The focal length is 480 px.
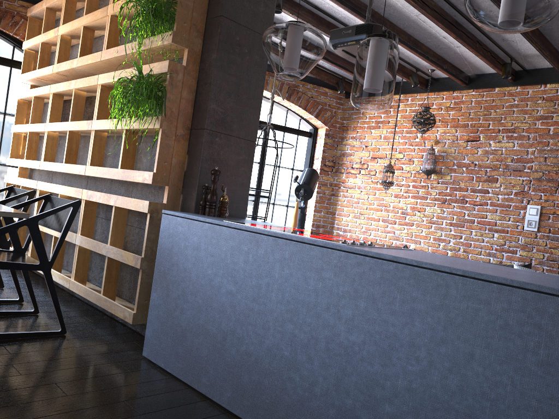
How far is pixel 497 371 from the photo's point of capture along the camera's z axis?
4.54ft

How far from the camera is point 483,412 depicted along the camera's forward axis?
4.59 ft

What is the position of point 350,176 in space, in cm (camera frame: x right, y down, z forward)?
(96, -49, 657)

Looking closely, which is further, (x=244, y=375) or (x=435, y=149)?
(x=435, y=149)

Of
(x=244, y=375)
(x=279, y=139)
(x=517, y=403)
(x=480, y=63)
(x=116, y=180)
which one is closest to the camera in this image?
(x=517, y=403)

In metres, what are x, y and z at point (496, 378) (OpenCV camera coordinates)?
(0.62, 0.47, 1.38)

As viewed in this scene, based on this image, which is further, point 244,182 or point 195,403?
point 244,182

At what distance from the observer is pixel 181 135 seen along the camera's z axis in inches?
114

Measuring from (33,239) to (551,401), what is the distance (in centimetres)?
258

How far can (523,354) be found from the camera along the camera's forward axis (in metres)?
1.34

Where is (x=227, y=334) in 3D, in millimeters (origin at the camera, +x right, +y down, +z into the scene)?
(-239, 561, 2223)

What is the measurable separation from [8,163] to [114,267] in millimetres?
2381

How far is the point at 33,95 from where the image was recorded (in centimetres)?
443

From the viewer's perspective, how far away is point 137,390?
7.47ft

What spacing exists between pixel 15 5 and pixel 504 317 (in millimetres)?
5381

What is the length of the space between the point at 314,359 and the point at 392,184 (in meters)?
4.24

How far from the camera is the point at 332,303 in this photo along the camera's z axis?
182 centimetres

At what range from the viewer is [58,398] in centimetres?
208

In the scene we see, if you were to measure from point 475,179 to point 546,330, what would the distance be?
435cm

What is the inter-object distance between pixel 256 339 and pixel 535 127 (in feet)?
13.8

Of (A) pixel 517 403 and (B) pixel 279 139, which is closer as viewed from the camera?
(A) pixel 517 403

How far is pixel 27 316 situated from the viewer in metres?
3.18

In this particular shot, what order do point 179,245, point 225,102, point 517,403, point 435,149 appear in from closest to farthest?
point 517,403, point 179,245, point 225,102, point 435,149
